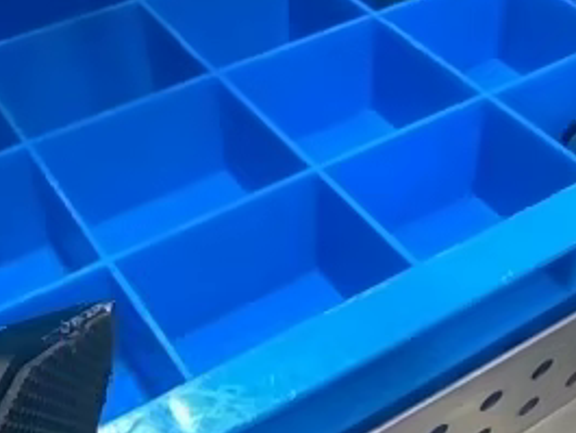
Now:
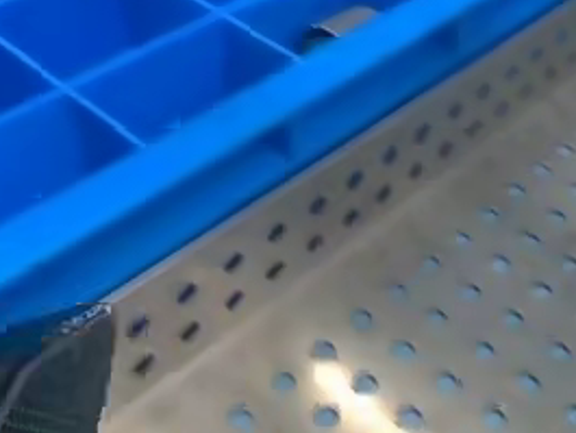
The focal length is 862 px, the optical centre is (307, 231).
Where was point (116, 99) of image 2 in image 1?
[368, 184]
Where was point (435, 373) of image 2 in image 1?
out of view
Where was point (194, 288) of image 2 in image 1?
[445, 427]
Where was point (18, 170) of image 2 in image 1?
[257, 253]
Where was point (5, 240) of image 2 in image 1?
[257, 366]
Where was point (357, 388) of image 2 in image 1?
out of view
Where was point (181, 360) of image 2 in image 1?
out of view
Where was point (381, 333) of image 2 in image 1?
out of view
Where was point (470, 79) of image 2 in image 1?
out of view
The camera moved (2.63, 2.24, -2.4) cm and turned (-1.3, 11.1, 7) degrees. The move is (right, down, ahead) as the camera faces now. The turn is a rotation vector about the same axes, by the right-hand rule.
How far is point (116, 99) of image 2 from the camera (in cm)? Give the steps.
Same point in image 1: (368, 184)
Lens distortion: small
Without the rotation = (368, 184) rotated by (1.3, -11.1, -7) degrees = (193, 167)
Shift in x = 193 − 116 = 77 px
Pixels from centre = 193 − 307 = -114 px
Depth = (focal length × move right − pixels from centre × move ahead) ÷ shift = (862 × 2.63 − (-114) × (-2.4)) ÷ 77 = (2267.06 − 273.6) ÷ 77 = 1993.46 ÷ 77 = 25.9 cm
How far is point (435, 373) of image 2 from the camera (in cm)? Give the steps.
Same point in image 1: out of view, so can't triangulate
Depth by eye ≈ 23.6 cm
